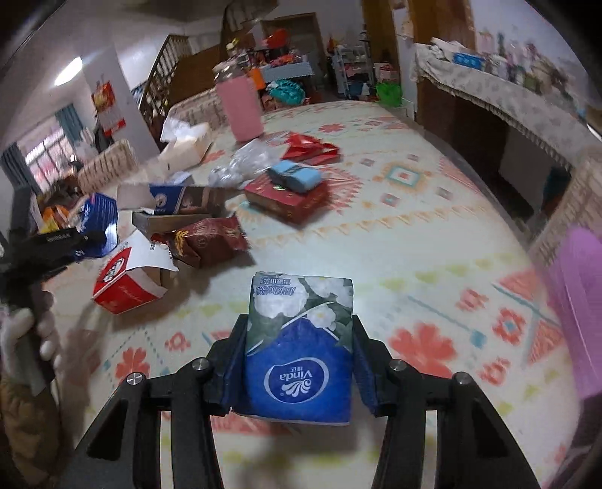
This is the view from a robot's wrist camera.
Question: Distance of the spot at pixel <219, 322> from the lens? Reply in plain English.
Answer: The spot at pixel <219, 322> sits about 18.0 cm away.

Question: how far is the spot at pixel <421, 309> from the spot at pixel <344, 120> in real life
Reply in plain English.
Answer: About 42.1 cm, straight-line.

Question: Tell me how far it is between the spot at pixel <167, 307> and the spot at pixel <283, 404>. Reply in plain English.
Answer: Somewhere around 17.0 cm.

